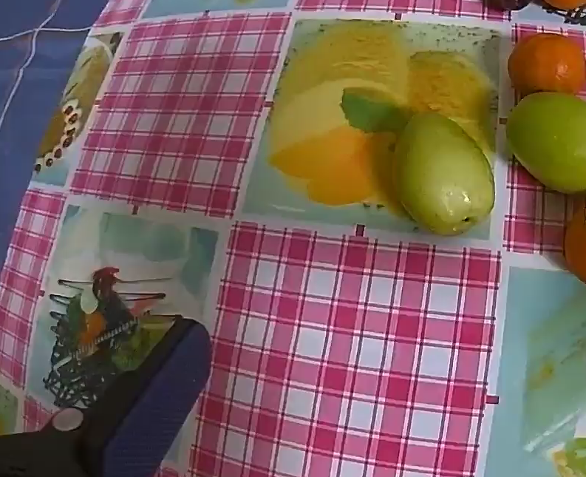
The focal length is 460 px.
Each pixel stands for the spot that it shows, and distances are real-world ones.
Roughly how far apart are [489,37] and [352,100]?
0.259 ft

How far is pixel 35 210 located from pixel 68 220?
1.48 inches

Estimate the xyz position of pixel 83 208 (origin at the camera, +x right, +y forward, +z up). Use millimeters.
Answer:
(-127, 252, 14)

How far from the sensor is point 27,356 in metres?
0.239

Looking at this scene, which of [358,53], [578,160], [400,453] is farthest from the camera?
[358,53]

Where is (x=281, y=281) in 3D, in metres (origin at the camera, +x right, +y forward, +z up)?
(-0.006, 0.202, -0.019)

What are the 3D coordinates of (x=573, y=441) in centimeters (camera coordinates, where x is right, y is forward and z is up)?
(10.5, 14.3, -8.5)

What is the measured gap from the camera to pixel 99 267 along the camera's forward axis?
23.7 cm

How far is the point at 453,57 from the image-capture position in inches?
7.96

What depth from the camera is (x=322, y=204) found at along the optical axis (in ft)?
0.670

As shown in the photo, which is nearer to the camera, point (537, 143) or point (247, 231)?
point (537, 143)

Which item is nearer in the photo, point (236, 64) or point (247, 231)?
point (247, 231)

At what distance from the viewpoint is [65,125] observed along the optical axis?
27.8cm

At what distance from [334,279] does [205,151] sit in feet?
0.317

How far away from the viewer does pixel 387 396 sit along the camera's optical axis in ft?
0.568

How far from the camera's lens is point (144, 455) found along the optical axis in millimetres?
81

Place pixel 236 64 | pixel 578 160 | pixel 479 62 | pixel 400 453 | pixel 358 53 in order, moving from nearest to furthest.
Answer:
pixel 578 160 < pixel 400 453 < pixel 479 62 < pixel 358 53 < pixel 236 64

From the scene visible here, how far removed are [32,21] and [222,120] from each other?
276mm

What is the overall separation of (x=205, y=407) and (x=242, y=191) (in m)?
0.103

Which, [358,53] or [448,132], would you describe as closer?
[448,132]

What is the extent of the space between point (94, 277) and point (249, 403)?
112mm

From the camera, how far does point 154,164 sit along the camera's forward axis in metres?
0.241

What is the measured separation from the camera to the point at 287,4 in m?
0.242
